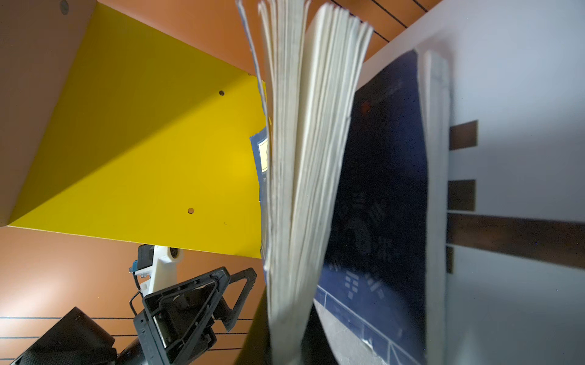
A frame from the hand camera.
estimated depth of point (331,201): 2.6 inches.
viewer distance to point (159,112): 8.2 inches.
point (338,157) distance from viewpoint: 2.6 inches.
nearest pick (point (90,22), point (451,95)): Point (451,95).
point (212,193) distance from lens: 8.8 inches.
